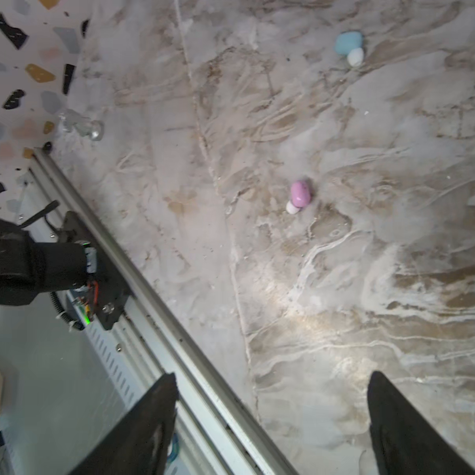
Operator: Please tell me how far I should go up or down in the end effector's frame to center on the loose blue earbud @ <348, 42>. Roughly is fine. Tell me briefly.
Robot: You'd move 12 cm up.
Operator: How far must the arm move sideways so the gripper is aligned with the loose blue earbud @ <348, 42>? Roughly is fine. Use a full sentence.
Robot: Measured left/right from the fingertips, the loose blue earbud @ <348, 42> sits 6 cm right.
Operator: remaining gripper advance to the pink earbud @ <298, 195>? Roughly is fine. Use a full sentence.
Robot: The pink earbud @ <298, 195> lies ahead of the gripper tips, along the gripper axis, by 15 cm.
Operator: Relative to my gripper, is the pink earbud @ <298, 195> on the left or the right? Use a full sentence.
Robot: Relative to the gripper, the pink earbud @ <298, 195> is on the right.
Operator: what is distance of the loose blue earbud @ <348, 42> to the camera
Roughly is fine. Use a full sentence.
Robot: The loose blue earbud @ <348, 42> lies at roughly 21 cm from the camera.
